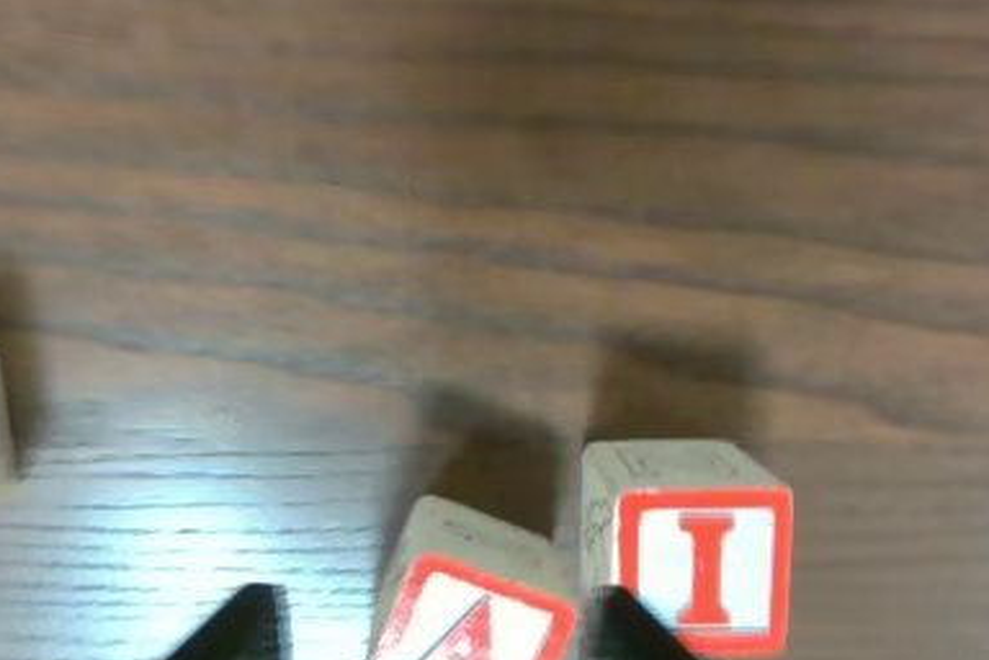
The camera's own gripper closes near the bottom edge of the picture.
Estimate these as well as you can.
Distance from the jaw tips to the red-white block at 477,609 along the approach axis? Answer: Estimated 3.4 cm.
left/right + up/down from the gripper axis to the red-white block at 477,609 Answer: Move the gripper 0.9 cm right and 3.1 cm down.
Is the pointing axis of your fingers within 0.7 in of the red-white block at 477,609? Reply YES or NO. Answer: NO
